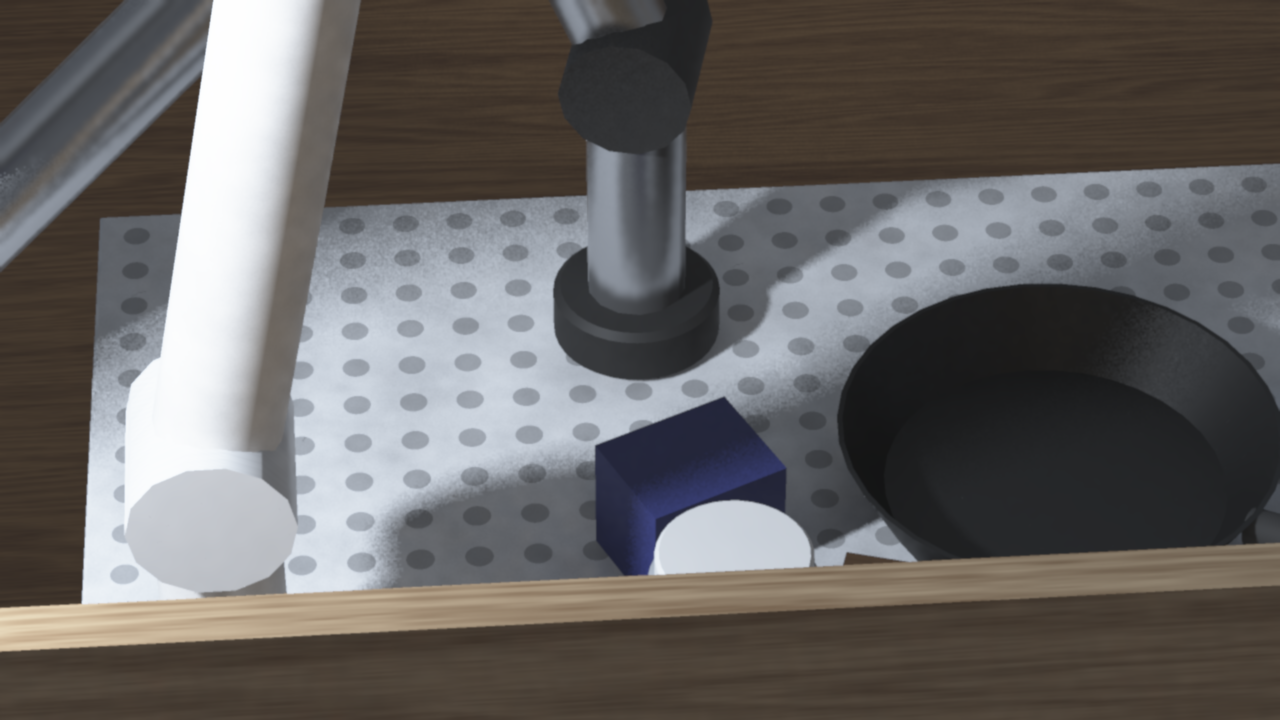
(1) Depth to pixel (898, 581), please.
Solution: 1.32 m
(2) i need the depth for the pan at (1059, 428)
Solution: 2.20 m
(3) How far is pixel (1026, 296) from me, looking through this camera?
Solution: 2.23 m
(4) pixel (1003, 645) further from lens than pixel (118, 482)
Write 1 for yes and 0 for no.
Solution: 0
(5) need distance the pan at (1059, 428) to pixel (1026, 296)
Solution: 0.08 m
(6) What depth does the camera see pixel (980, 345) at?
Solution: 2.23 m
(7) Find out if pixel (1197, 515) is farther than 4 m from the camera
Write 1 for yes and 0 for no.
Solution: 0
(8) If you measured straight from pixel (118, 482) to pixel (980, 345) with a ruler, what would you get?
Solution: 0.48 m
